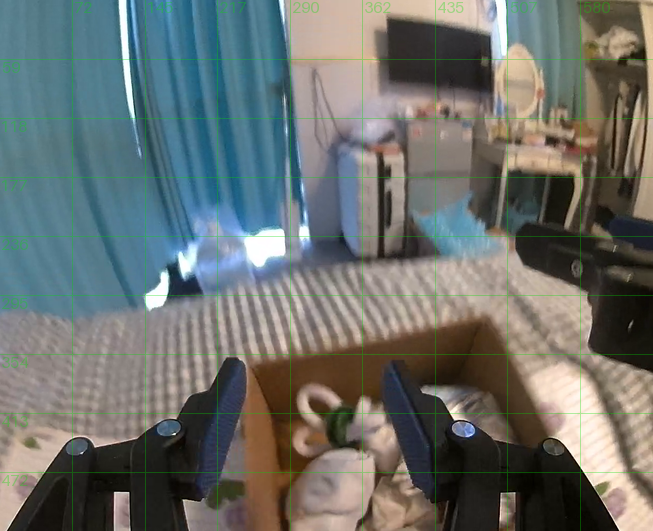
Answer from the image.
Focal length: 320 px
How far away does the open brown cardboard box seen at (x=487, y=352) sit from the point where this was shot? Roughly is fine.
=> about 0.3 m
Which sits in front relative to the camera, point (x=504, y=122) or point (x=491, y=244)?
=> point (x=491, y=244)
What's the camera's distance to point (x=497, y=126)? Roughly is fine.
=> about 1.7 m
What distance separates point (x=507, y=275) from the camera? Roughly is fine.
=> about 0.5 m
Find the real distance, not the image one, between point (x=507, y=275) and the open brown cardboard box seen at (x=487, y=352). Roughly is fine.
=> about 0.3 m
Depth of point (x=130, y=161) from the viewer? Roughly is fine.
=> about 1.5 m
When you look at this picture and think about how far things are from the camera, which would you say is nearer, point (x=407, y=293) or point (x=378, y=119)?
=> point (x=407, y=293)
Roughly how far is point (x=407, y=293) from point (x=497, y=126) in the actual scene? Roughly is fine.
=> about 1.8 m
